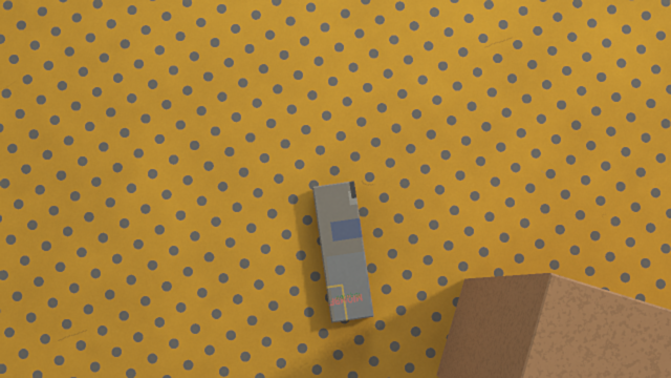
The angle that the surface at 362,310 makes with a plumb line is 90°.
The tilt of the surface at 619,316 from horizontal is 0°.
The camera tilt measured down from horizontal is 84°.
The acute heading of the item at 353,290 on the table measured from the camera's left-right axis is 82°.
